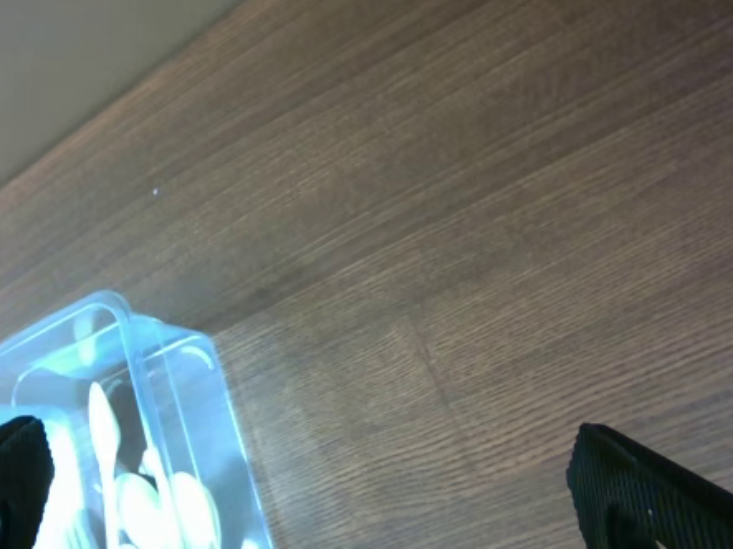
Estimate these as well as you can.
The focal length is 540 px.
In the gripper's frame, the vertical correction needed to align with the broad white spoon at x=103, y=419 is 196mm down.
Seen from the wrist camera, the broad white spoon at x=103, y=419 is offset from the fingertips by 148mm left.
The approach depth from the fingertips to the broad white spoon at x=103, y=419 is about 223mm.
